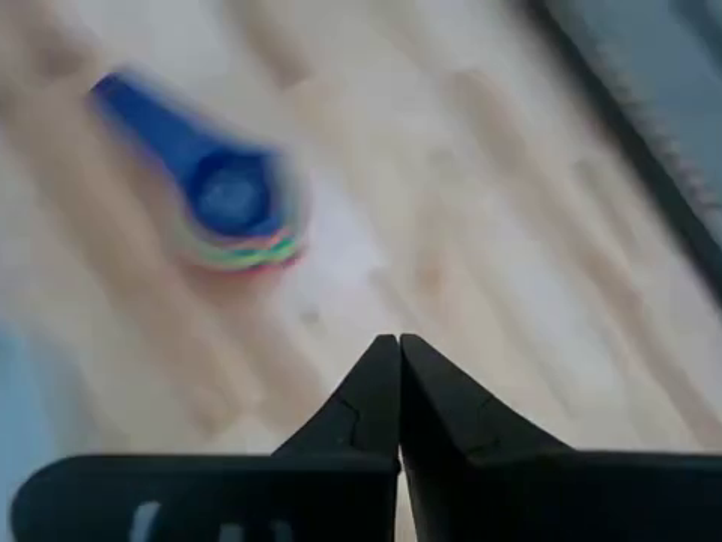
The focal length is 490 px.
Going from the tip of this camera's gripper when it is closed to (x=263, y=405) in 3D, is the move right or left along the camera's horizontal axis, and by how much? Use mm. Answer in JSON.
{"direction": "left", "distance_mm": 73}

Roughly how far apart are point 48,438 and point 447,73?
15.00 inches

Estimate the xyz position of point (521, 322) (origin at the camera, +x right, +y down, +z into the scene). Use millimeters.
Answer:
(125, 41, 388)

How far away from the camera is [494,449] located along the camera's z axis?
0.061 metres

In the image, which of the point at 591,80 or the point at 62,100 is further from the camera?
the point at 591,80

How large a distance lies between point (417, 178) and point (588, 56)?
19.9cm

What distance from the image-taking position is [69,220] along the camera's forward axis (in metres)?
0.309

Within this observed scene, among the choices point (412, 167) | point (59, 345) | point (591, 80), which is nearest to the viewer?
point (59, 345)

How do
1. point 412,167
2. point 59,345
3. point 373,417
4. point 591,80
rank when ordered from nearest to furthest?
1. point 373,417
2. point 59,345
3. point 412,167
4. point 591,80

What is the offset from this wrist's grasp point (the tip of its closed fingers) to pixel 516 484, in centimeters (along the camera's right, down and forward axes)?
(0.7, 0.2, -6.1)

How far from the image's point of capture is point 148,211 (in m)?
0.323

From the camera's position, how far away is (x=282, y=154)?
1.155 ft

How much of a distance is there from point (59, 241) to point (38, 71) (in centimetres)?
11.3

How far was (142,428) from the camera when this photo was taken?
0.306 meters

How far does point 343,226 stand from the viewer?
1.176 ft

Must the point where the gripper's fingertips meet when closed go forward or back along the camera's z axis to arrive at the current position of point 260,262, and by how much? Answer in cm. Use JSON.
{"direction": "forward", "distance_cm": 22.9}

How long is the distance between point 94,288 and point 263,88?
0.591 ft

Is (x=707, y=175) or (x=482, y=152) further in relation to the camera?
(x=707, y=175)

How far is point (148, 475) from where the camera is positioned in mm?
35

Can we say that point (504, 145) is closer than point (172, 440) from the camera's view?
No

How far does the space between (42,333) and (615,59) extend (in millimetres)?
497

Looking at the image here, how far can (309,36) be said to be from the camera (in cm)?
36.9

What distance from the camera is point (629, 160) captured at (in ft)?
1.420

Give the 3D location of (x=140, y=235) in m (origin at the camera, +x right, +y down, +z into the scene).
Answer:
(-0.144, -0.023, 0.320)

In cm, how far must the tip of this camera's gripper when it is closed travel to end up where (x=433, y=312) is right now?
26.4

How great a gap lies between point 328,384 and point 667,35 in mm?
436

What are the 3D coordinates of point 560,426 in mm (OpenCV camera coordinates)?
(155, 121, 386)
